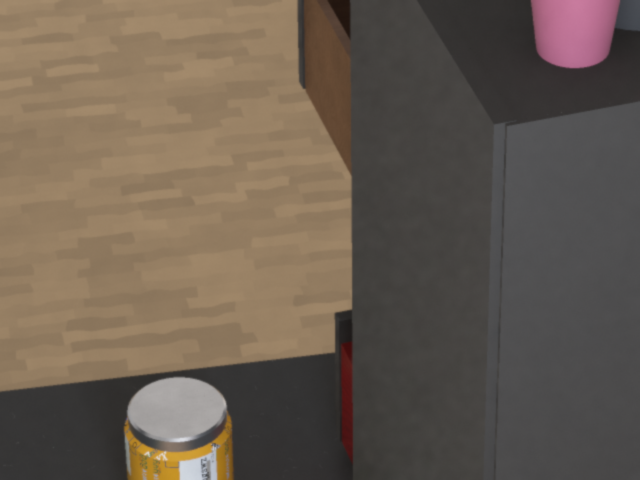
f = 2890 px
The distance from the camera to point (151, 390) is 2.40 m.
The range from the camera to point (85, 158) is 4.04 m.
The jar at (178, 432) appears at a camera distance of 2.36 m.
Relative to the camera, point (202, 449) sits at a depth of 2.37 m.
